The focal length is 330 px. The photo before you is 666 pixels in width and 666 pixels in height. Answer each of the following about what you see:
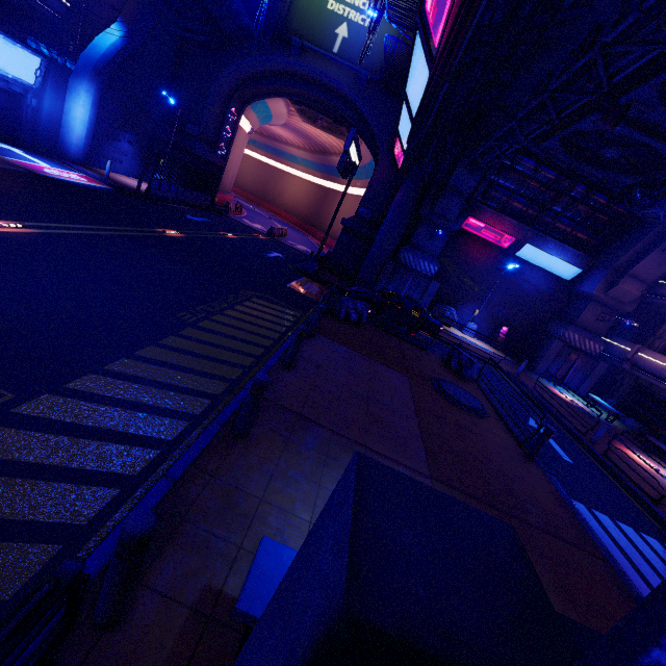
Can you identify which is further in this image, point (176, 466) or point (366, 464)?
point (176, 466)

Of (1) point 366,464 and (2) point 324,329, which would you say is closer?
(1) point 366,464

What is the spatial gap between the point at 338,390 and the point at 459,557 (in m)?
6.95

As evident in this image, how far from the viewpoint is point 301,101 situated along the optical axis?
1120 inches

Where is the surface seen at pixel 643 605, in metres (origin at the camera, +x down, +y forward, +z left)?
(0.64, 0.78, -0.73)

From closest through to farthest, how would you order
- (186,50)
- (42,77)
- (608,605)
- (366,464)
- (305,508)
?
1. (366,464)
2. (305,508)
3. (608,605)
4. (42,77)
5. (186,50)

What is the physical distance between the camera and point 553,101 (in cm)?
1075

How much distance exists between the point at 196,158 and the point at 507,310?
26824 mm

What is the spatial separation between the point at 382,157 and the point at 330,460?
931 inches

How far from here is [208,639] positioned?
281 centimetres

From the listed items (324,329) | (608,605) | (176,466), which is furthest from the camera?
(324,329)

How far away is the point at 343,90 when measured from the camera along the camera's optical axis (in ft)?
78.0

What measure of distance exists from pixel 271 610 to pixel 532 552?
20.0 feet

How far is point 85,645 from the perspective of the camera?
2.47 m

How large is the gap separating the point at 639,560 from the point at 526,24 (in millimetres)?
10410

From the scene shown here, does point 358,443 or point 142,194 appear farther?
point 142,194

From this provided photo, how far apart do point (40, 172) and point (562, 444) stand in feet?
81.9

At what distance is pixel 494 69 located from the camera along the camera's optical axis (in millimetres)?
15039

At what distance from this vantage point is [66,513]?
3.37 meters

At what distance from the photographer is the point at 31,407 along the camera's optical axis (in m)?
4.28

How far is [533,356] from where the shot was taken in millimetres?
24750

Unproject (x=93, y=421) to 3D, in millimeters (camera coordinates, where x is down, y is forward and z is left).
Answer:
(1197, 4480, 3227)

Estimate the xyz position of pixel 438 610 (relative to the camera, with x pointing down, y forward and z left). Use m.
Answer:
(0.74, 0.89, -0.28)
